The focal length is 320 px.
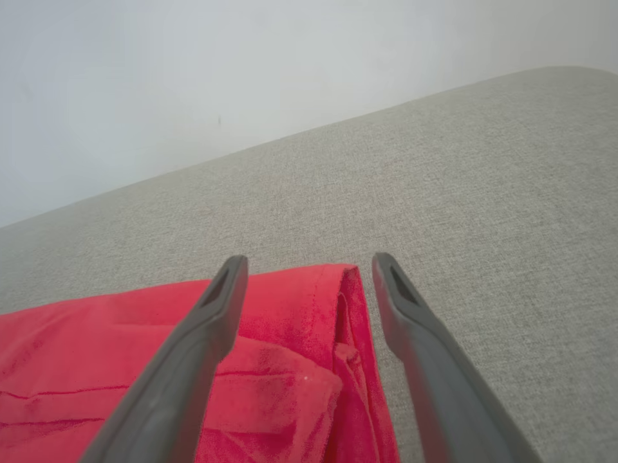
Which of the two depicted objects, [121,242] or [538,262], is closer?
[538,262]

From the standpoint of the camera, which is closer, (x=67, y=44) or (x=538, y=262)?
(x=538, y=262)

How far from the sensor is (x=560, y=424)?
0.102 m

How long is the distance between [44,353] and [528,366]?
9.55 inches

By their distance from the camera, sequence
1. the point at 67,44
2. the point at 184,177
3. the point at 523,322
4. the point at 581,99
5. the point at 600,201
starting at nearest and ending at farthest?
the point at 523,322, the point at 600,201, the point at 581,99, the point at 184,177, the point at 67,44

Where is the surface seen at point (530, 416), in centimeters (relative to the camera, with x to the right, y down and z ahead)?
(8.2, 6.9, 10.6)

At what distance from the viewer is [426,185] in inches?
8.54

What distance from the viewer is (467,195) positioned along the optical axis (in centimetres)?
19.9

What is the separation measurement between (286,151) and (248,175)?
5.3 cm

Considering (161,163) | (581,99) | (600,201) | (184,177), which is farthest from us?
(161,163)

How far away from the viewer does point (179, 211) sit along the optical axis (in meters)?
0.292

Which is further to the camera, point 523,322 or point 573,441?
point 523,322

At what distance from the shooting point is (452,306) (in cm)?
14.5

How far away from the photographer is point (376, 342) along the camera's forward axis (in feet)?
0.476

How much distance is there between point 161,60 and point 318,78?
0.232 metres

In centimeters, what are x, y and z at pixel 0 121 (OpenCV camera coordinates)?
(-51.4, -18.3, 53.4)

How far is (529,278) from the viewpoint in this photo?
0.145m

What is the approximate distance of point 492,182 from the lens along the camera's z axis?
0.202m

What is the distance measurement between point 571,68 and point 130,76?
0.585 metres

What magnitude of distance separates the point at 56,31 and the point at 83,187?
0.257 m

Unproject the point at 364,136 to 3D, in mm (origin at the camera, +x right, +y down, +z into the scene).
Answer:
(54, -92, 310)

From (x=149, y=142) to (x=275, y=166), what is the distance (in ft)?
1.147

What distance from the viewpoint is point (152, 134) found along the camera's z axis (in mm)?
548
